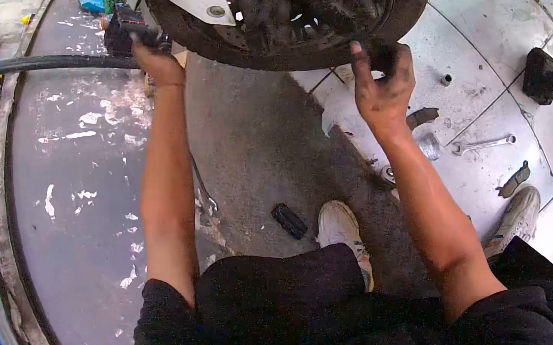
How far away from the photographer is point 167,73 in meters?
0.312

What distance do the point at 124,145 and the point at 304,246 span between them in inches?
28.79

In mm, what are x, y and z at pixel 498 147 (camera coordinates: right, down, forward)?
(471, -46, 318)

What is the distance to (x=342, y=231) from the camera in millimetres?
503

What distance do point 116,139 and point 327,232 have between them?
813mm

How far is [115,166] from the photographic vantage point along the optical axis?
2.198ft

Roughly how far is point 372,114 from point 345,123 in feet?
0.788

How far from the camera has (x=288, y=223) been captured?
0.639 meters

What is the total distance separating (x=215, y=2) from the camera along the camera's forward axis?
184mm

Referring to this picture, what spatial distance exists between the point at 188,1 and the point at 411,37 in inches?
18.00

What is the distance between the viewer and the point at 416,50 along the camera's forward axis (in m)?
0.381

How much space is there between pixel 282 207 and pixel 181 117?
15.35 inches

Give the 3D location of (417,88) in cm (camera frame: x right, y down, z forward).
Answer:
(29.6, -17.6, 39.8)

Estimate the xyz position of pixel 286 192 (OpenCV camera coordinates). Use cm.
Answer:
(2.8, 5.5, 62.1)

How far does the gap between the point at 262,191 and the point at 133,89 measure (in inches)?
32.78

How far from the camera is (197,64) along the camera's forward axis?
2.432 ft

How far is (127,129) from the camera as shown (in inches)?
30.74

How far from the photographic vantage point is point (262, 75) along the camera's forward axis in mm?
602
